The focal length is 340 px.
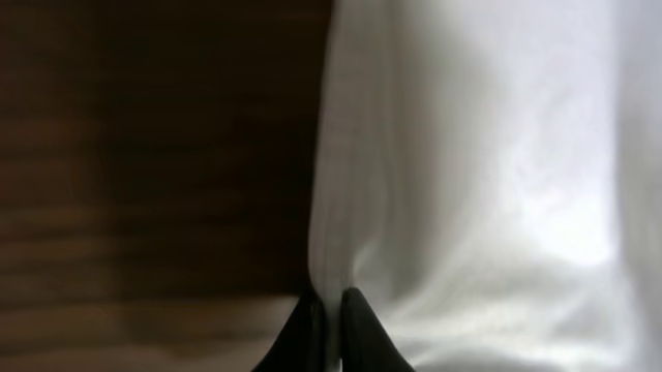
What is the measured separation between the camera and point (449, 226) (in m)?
0.107

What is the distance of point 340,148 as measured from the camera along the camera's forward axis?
0.322 ft

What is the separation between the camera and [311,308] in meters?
0.078

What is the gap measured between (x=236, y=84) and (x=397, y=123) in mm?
47

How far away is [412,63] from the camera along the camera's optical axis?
9.7 centimetres

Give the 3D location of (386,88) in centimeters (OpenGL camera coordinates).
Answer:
(1.5, 2.9, -9.7)

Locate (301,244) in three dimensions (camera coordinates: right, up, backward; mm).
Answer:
(-10, -17, -101)

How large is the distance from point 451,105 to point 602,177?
63 mm

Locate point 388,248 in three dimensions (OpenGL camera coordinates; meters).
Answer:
(0.017, -0.019, -0.105)

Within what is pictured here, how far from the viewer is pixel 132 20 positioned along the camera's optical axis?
0.280ft

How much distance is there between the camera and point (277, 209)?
99 millimetres

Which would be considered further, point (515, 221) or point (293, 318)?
point (515, 221)

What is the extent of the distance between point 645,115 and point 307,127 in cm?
11.7

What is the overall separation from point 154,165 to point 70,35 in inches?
1.47

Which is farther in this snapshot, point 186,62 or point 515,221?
point 515,221

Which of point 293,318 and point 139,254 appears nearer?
point 293,318

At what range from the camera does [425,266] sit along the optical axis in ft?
0.355

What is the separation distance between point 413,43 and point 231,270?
8.5cm

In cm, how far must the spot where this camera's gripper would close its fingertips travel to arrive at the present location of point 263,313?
2.3

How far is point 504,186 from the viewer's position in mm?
108

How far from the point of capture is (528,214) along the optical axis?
0.365 ft

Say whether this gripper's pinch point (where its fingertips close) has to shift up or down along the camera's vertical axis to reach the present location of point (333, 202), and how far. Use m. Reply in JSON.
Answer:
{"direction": "up", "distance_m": 0.029}

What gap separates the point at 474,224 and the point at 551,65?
2.19 inches

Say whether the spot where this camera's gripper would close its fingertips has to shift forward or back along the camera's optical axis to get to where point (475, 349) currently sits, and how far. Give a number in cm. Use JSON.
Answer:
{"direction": "forward", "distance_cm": 2.5}

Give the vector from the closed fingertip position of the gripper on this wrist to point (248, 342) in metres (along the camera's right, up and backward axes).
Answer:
(-0.026, -0.015, -0.009)
